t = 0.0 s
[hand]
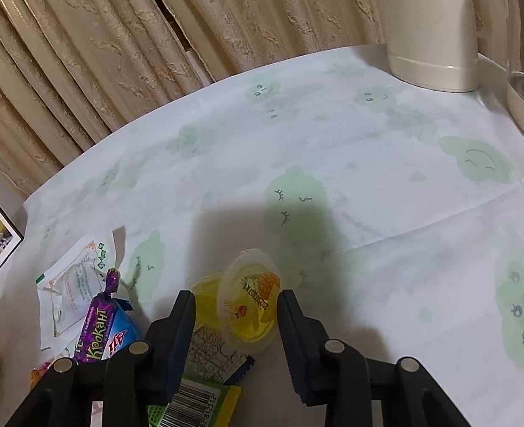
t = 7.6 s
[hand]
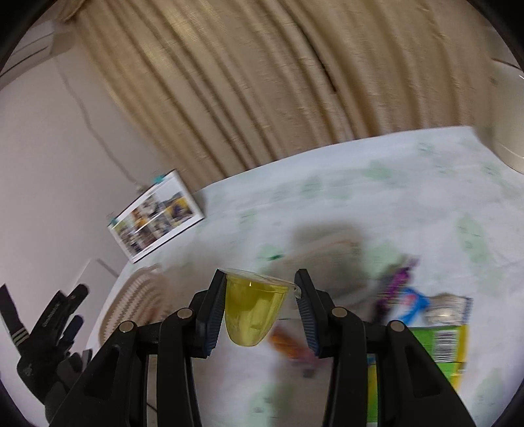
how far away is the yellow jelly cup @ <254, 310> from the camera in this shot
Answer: approximately 10.2 centimetres
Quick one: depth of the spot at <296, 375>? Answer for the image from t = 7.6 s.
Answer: approximately 14.8 centimetres
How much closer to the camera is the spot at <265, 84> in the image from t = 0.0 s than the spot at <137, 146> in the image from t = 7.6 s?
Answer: 67.1 centimetres
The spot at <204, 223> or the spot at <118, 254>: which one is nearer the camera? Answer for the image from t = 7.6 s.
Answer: the spot at <204, 223>
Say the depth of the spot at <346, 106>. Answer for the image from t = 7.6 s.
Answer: approximately 64.5 centimetres
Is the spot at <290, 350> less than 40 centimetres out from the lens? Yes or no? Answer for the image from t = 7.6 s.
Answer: yes
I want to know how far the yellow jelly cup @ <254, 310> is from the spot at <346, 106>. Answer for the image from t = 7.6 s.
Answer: approximately 81.5 centimetres
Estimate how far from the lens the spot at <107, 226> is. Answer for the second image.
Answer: approximately 82.8 centimetres
